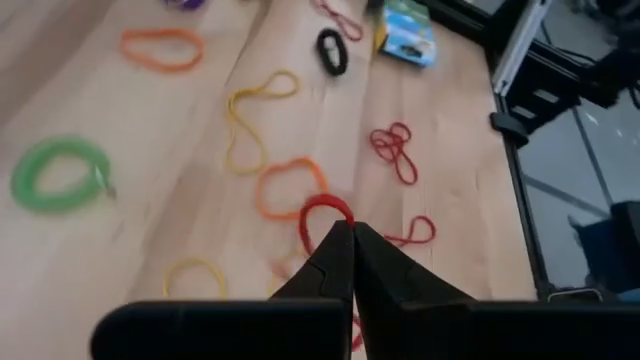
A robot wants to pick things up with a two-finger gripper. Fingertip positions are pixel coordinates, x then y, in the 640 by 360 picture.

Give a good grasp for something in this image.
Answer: [[311, 53], [349, 57]]

